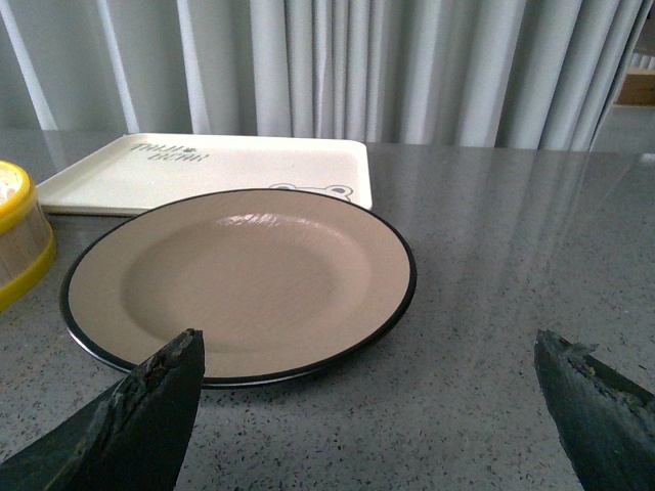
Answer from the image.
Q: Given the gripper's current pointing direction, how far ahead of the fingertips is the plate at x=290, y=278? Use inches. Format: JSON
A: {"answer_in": 6.9}
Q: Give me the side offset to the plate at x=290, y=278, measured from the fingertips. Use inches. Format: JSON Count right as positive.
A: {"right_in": -1.4}
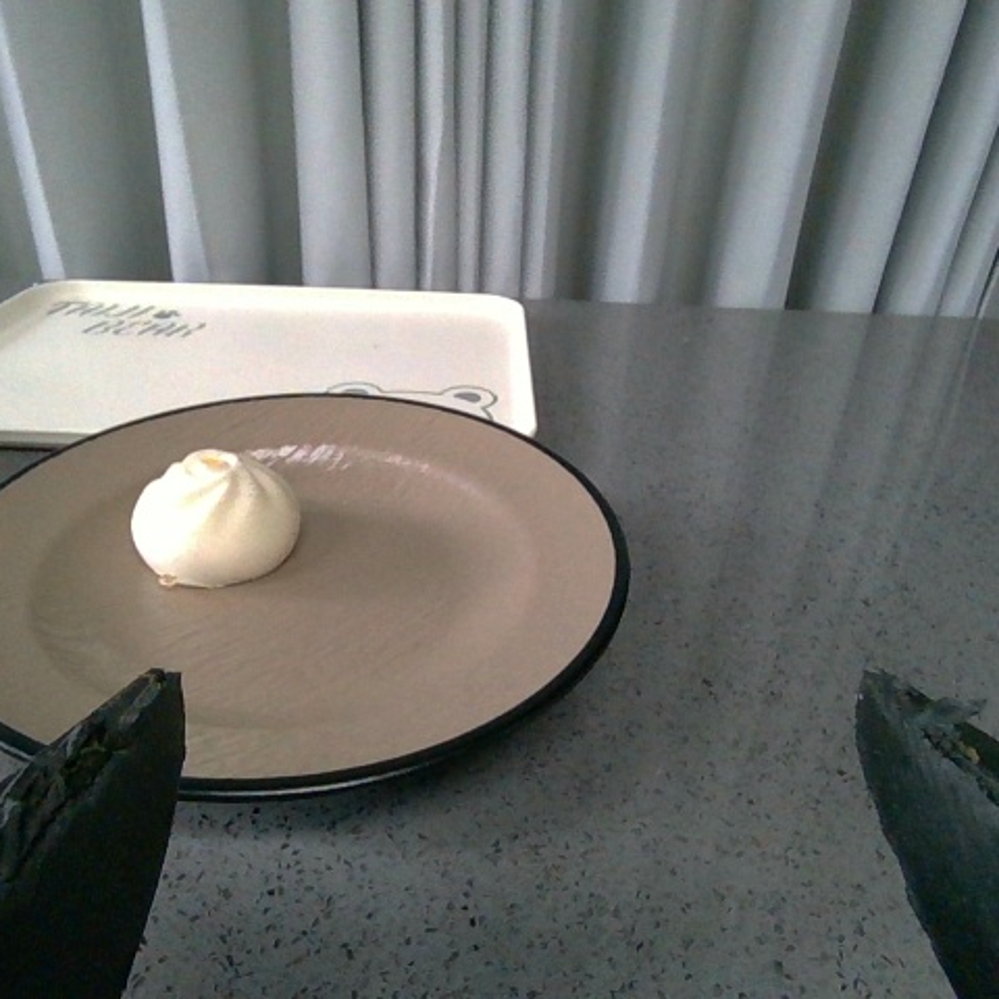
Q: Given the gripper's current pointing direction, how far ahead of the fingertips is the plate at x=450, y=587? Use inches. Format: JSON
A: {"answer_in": 6.5}
